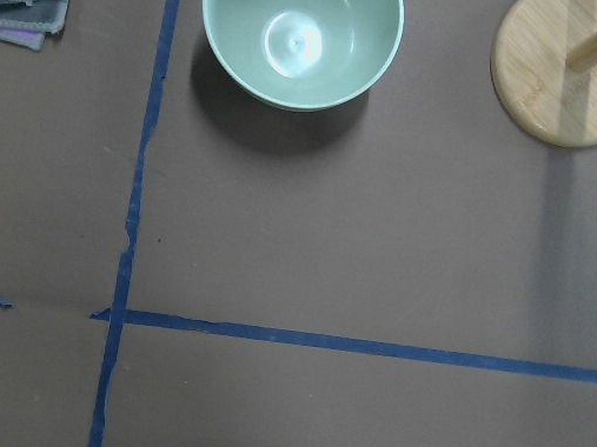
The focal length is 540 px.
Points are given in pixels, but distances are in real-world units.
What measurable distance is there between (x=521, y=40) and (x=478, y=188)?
0.120 meters

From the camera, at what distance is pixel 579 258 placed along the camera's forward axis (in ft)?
1.405

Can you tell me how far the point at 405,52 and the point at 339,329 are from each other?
21.9cm

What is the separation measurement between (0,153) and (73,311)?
12.5 centimetres

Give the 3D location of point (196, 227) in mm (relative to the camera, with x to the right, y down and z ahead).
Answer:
(-75, 3, 399)

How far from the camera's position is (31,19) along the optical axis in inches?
15.55

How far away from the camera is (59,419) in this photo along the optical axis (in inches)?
14.83

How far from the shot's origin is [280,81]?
40.5cm

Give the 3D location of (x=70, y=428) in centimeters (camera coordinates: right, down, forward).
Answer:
(-16.1, 14.5, 37.7)

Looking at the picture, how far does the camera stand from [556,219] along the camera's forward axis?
42.9 cm

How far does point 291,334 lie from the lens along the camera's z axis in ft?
1.310

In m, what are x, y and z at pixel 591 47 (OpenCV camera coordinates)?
(0.215, -0.129, 0.405)

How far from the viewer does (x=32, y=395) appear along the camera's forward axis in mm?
376

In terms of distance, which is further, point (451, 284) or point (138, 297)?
point (451, 284)

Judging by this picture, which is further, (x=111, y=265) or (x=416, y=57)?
(x=416, y=57)

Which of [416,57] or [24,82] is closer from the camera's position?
[24,82]

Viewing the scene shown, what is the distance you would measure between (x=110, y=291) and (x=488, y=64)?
336 mm

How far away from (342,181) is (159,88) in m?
0.152

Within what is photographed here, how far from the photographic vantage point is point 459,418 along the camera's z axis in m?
0.407

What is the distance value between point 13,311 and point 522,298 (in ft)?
1.233

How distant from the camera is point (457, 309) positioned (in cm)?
41.4
